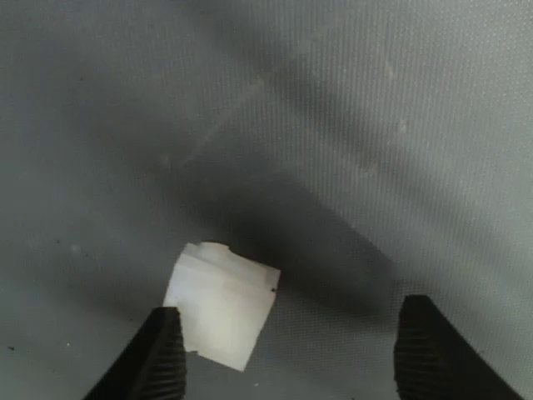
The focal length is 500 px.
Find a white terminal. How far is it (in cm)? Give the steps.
Pixel: (222, 292)
Opposite edges: (196, 351), (236, 255)
Apparent size = √((236 - 196)² + (351 - 255)²) = 104 px
Actual size ≈ 2.6 cm
Distance from the camera = focal length × actual size / apparent size = 500 × 2.6 / 104 = 12.5 cm
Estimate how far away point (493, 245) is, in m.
0.116
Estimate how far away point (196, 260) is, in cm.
11.5
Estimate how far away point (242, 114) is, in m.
0.106
